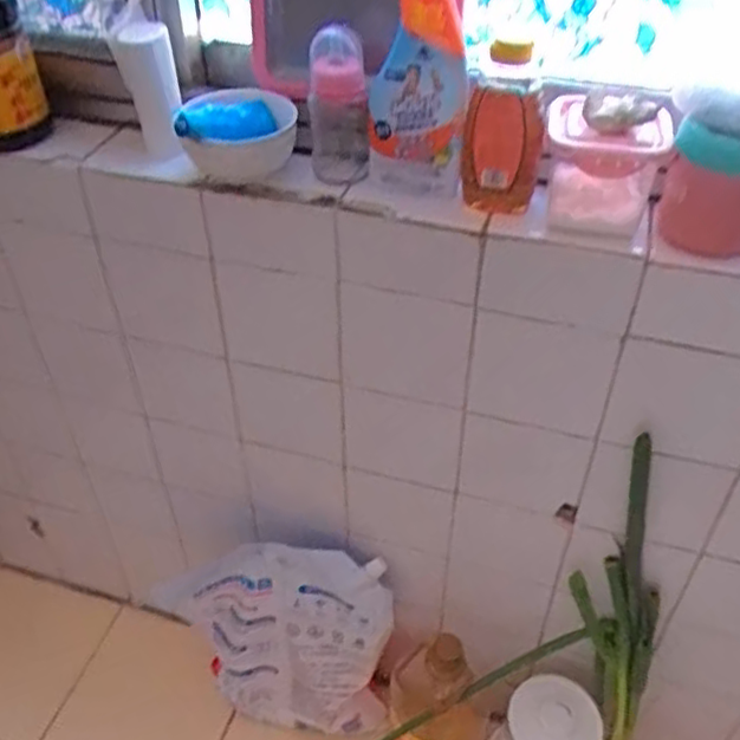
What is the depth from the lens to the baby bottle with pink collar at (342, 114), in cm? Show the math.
Opposite edges: (334, 23), (339, 186)
Real size parallel to the image plane ≈ 16.5 cm
Size in the image = √((339 - 334)² + (186 - 23)²) = 163 px
Focal length ≈ 760 px
Distance from the camera = focal length × real size / size in the image = 760 × 16.5 / 163 = 76.9 cm
